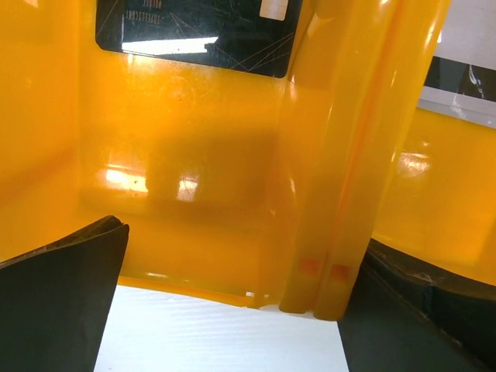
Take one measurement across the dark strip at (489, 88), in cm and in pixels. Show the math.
Real size ≈ 1.4 cm
Opposite edges: (487, 100), (494, 70)
Size in the image = √((494 - 487)² + (100 - 70)²) = 31 px
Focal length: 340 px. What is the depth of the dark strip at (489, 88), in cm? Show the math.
Depth = focal length · real size / size in the image = 340 · 1.4 / 31 = 15.4 cm
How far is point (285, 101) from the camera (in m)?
0.16
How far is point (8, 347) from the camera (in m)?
0.07
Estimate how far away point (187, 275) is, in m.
0.14
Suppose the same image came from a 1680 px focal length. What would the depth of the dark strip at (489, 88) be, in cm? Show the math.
Depth = focal length · real size / size in the image = 1680 · 1.4 / 31 = 75.9 cm
